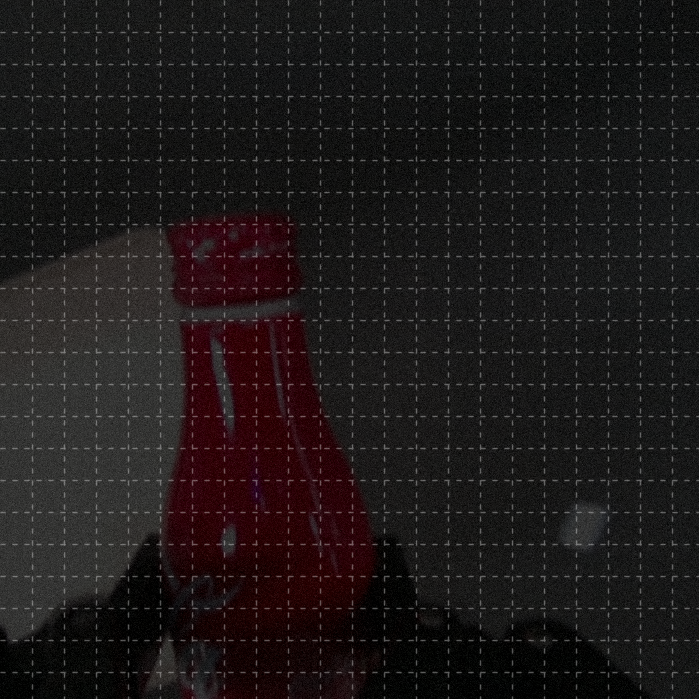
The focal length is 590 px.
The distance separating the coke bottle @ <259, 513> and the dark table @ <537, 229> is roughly 27 cm.
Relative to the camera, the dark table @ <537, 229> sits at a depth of 32 cm.
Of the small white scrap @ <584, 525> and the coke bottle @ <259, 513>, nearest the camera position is the coke bottle.
